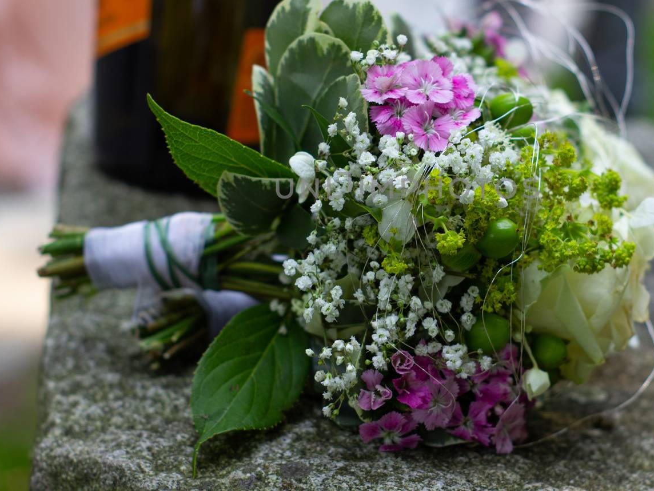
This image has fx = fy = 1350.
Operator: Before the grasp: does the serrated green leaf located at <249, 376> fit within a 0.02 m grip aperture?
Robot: No
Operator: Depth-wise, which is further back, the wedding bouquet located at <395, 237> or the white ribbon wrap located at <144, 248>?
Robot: white ribbon wrap
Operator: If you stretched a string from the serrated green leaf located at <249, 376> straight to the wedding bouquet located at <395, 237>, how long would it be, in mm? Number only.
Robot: 92
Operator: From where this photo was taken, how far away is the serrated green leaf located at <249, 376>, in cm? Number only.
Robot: 56.5
